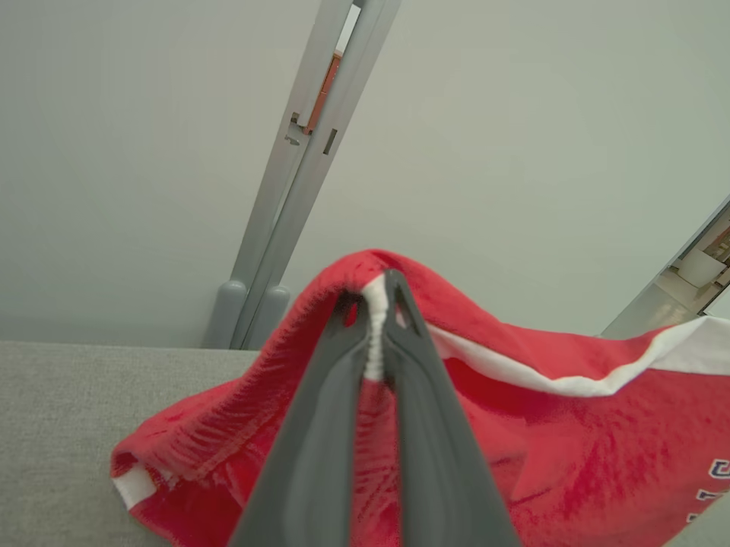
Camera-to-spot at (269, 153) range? 46.5 cm.
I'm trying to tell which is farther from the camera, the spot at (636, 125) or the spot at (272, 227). The spot at (636, 125).
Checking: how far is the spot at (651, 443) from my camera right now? 17.7 cm.
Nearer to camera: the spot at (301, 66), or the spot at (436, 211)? The spot at (301, 66).
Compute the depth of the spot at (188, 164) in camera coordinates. 44.1 cm.
